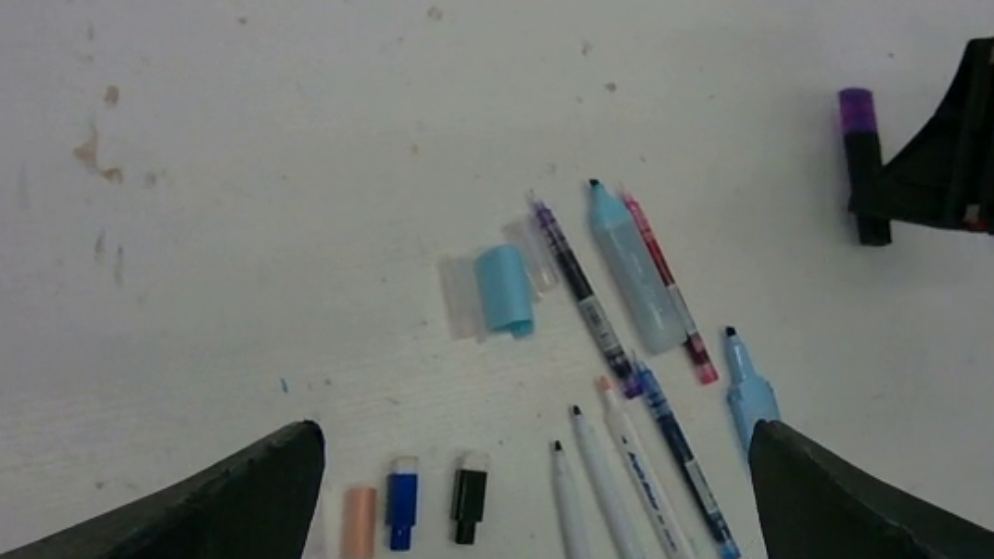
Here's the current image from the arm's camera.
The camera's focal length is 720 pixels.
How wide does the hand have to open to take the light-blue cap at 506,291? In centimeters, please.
About 2.5 cm.
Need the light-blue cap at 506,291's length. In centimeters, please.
About 4.5 cm.
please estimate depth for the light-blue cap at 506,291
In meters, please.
About 0.350 m.
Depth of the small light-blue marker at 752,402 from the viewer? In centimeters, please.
About 40.0 cm.
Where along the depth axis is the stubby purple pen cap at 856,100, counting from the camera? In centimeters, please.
About 48.0 cm.
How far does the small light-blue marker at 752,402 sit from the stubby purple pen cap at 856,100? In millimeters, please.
About 225 mm.
